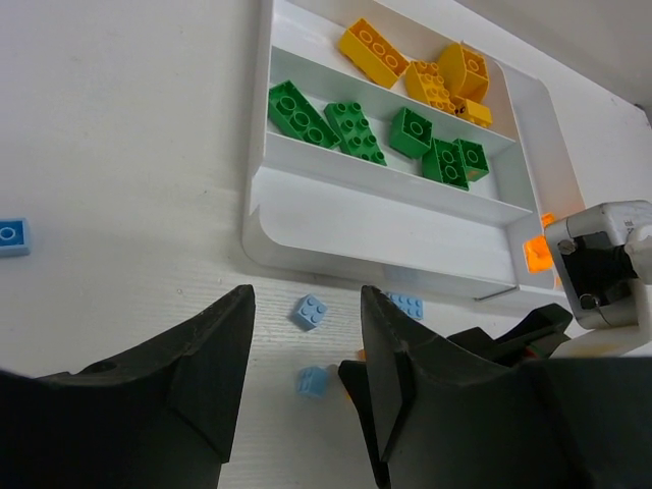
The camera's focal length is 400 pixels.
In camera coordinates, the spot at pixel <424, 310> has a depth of 309 millimetres.
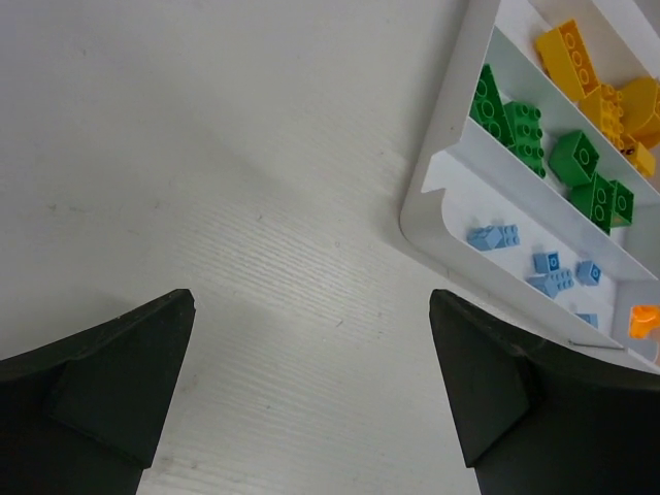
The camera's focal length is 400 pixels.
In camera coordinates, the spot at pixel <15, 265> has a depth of 158 millimetres.
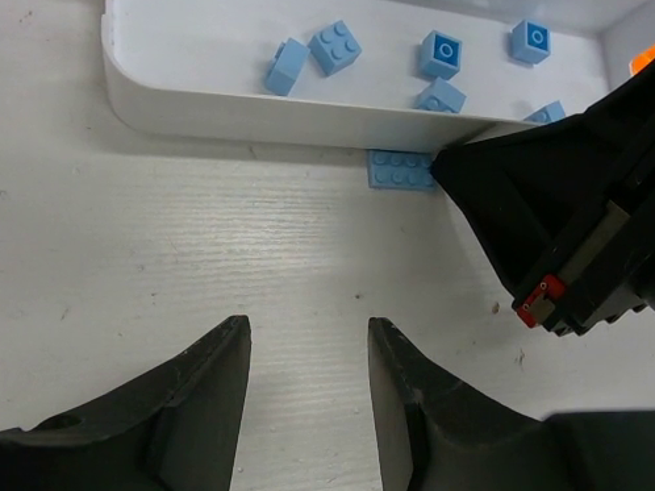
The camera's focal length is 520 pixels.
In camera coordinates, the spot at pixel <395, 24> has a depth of 243 millimetres.
